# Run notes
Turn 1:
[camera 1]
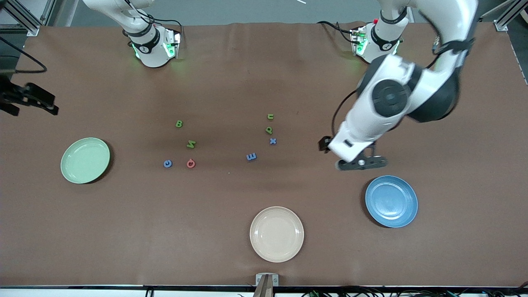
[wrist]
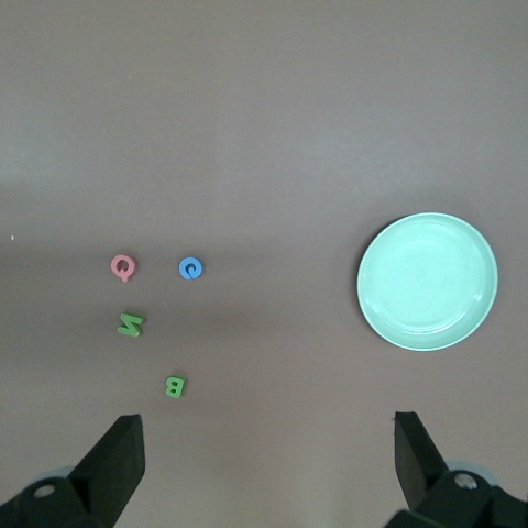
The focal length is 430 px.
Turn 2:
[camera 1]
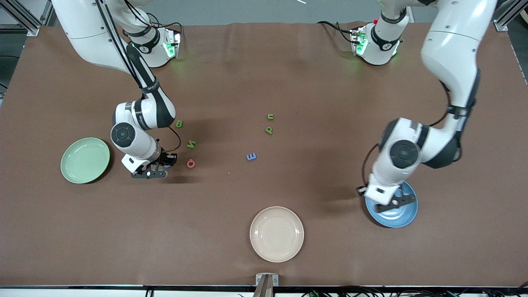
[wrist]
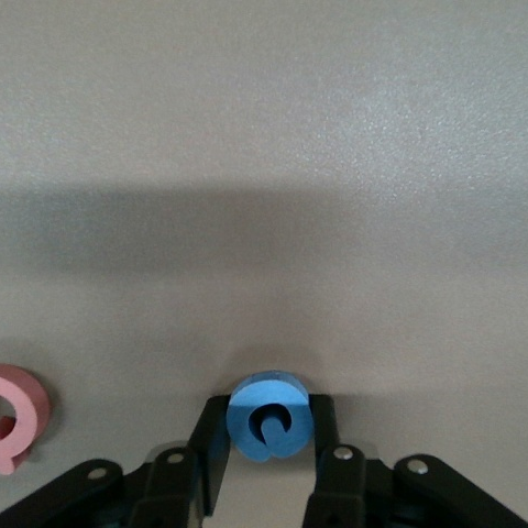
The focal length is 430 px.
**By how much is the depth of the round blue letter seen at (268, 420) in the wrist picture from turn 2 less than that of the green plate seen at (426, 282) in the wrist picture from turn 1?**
468 mm.

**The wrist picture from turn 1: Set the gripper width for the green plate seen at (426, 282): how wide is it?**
201 mm.

